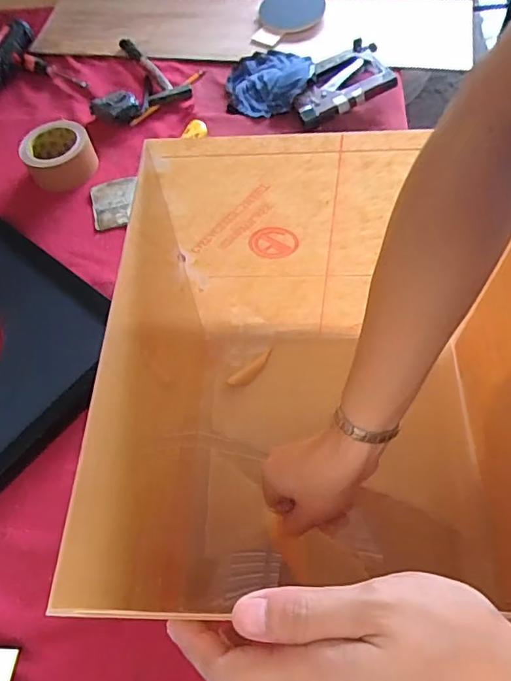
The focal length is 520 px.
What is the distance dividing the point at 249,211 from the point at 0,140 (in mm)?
661

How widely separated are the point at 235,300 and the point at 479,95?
337mm

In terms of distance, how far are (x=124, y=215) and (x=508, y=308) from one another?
534 mm

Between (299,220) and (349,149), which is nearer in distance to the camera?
(349,149)

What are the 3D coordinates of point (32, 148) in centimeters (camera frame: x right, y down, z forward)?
(-34.5, -29.8, 80.2)

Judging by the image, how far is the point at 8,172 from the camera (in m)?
0.835

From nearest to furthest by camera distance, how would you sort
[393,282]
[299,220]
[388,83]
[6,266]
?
1. [393,282]
2. [299,220]
3. [6,266]
4. [388,83]

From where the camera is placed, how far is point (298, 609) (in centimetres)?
21.6

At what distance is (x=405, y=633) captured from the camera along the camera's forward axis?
0.199 meters

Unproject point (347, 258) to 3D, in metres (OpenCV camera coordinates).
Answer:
(0.089, -0.079, 0.497)

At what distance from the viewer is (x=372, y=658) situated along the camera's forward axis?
19.6cm

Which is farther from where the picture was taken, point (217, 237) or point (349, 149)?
point (217, 237)

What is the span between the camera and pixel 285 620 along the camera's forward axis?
218 mm

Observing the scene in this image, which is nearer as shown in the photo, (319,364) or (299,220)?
(299,220)

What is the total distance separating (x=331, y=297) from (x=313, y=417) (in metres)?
0.138

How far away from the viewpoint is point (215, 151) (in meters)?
0.387

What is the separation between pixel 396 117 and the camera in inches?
33.90

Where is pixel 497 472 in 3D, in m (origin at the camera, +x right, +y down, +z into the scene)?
(0.239, 0.130, 0.511)

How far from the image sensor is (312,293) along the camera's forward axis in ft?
1.810

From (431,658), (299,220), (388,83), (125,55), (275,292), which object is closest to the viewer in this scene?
(431,658)

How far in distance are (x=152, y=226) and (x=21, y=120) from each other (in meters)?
0.616

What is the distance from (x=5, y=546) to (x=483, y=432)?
522 millimetres

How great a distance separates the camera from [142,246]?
48.2 centimetres
